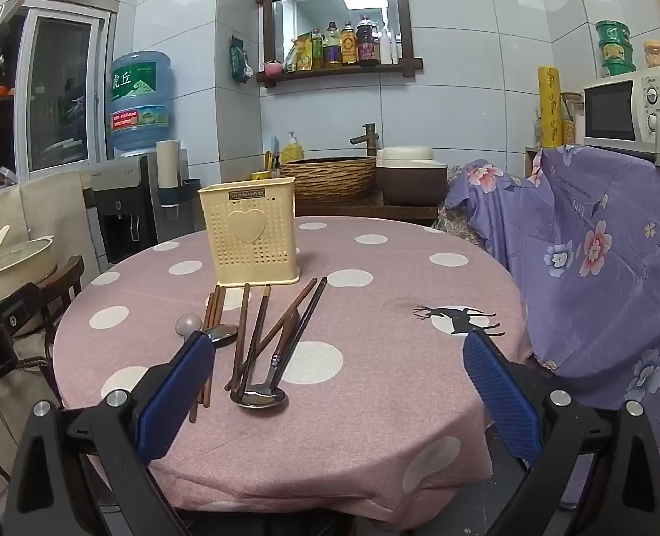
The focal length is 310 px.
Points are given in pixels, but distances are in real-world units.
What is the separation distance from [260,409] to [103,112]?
1.40 m

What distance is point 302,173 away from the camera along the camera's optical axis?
1023 millimetres

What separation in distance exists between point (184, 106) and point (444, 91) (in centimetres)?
112.9

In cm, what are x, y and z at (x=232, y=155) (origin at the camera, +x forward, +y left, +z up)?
(118.5, 40.8, 46.3)

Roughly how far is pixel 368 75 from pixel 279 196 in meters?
1.12

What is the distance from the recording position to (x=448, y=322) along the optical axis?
1.135 ft

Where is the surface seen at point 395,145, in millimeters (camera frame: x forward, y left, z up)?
(1308, -298, 555)

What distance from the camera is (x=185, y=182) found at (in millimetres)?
1023

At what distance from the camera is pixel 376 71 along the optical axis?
3.870ft

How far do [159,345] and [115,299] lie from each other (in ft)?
0.65

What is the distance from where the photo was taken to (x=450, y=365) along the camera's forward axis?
0.911 ft

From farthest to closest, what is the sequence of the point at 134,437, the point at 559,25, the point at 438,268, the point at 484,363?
1. the point at 559,25
2. the point at 438,268
3. the point at 484,363
4. the point at 134,437

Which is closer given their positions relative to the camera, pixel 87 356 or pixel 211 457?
pixel 211 457

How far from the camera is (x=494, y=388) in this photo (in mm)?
82

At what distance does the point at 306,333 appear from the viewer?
0.35 metres

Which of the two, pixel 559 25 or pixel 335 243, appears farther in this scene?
pixel 559 25

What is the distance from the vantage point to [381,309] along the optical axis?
0.39 m

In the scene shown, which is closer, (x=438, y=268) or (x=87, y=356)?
(x=87, y=356)

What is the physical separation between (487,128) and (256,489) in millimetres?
1491

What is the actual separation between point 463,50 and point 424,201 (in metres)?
0.84

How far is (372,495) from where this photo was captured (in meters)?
0.18

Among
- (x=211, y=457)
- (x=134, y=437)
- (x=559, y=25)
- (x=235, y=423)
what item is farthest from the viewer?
(x=559, y=25)

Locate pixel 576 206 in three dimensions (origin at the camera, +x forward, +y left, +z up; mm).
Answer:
(744, -787, 178)
